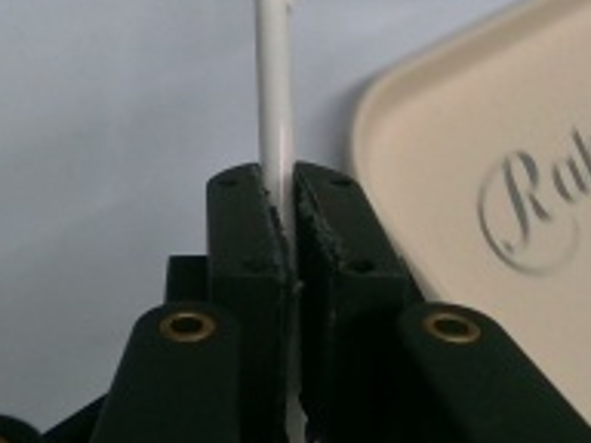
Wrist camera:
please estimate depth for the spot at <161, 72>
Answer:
I'd say 18.6 centimetres.
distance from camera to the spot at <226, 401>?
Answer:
The spot at <226, 401> sits about 6.3 centimetres away.
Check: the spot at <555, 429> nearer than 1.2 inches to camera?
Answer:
no
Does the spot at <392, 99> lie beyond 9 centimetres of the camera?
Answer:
yes
